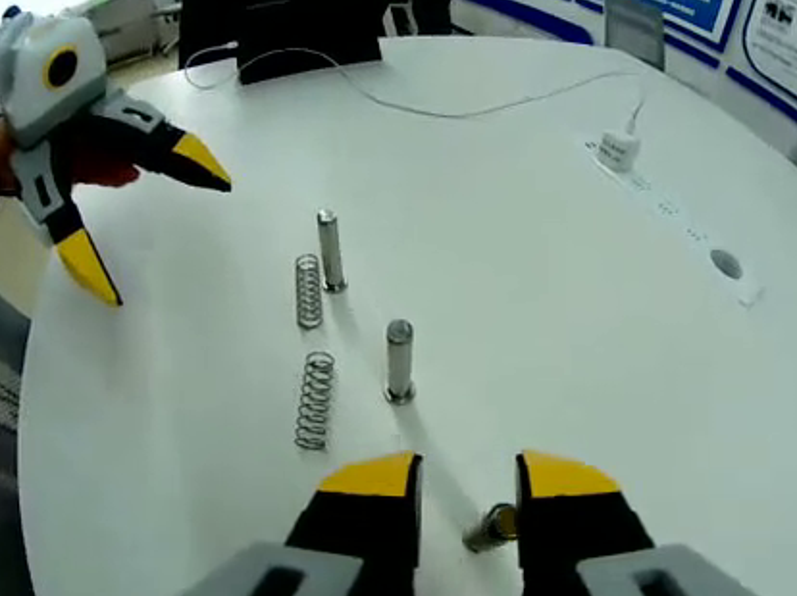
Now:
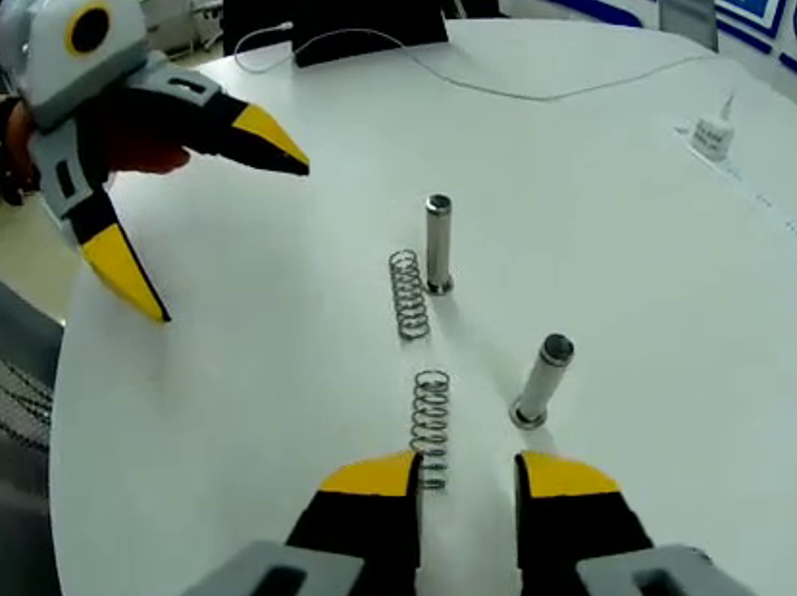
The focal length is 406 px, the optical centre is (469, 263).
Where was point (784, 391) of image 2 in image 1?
[660, 383]
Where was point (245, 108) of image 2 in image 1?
[183, 136]
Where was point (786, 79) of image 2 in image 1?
[731, 92]
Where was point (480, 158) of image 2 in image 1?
[389, 174]
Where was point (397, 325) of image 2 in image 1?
[297, 316]
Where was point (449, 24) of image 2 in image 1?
[383, 42]
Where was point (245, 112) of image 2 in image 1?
[183, 139]
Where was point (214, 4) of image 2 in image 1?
[175, 8]
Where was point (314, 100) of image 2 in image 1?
[254, 116]
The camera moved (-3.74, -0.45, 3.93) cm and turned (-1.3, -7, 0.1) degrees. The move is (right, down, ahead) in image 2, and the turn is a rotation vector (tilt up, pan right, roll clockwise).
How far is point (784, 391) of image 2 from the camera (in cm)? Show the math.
Match in image 1: (660, 383)
Lens distortion: too large to triangulate
Depth by eye ~ 17.9 cm
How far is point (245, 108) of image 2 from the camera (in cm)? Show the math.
Match in image 1: (183, 136)
Lens distortion: too large to triangulate
Depth by eye ~ 17.3 cm
